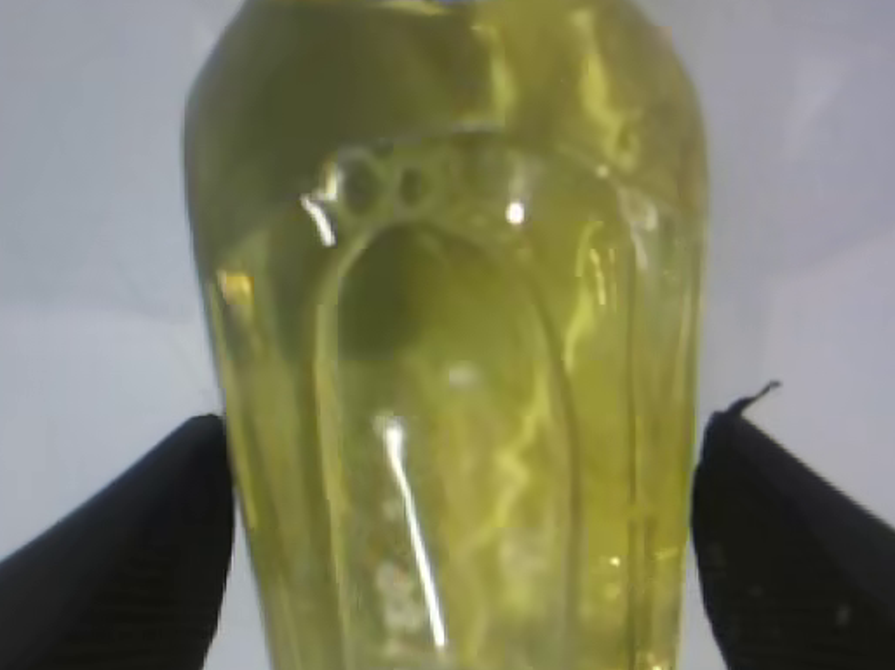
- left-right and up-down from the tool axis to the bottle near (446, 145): 0.3 cm left, 4.1 cm up
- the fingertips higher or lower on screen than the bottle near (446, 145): lower
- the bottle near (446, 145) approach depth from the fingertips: 2.6 cm
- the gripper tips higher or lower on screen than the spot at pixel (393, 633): higher
